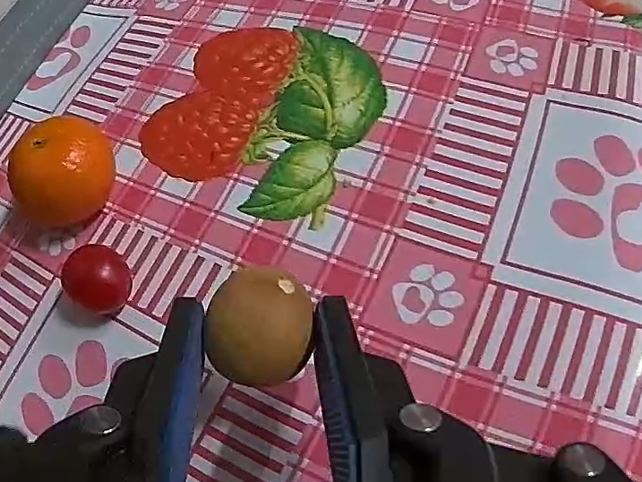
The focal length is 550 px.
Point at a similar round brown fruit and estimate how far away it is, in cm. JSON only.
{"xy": [259, 338], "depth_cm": 11.0}
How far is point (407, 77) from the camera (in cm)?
18.8
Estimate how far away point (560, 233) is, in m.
0.141
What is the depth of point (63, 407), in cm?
15.6
